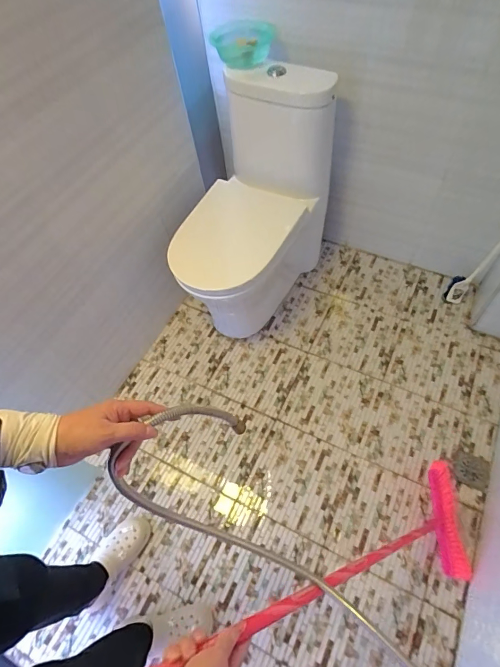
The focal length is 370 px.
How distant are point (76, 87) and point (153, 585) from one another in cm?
129.9

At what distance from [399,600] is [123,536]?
0.796 metres

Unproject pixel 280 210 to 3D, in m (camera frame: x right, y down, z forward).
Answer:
(0.114, -0.445, 1.345)

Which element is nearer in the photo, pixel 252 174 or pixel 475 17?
pixel 475 17

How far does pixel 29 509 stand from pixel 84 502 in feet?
0.490

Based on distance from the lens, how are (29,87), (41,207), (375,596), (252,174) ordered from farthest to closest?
(252,174), (375,596), (41,207), (29,87)

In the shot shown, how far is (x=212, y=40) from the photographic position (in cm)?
110.5

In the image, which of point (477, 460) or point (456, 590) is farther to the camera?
point (477, 460)

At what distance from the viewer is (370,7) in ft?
3.343

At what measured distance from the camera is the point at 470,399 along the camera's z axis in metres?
1.245

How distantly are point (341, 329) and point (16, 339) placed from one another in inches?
41.84

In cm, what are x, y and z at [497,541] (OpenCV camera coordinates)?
(67.0, 56.2, 96.0)

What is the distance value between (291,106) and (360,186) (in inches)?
18.20

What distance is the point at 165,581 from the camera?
1067 mm

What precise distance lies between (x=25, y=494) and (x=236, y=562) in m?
0.650

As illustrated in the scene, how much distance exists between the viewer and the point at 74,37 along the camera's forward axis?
800mm

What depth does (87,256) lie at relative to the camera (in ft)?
3.537

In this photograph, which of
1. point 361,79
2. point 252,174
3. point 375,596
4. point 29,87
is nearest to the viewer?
point 29,87

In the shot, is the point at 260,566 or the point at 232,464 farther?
the point at 232,464

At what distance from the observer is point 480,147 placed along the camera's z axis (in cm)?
111.9

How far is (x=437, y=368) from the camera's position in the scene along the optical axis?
4.313 ft

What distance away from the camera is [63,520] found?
1.164 meters

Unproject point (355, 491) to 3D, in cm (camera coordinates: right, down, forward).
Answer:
(33.6, 49.7, 114.1)
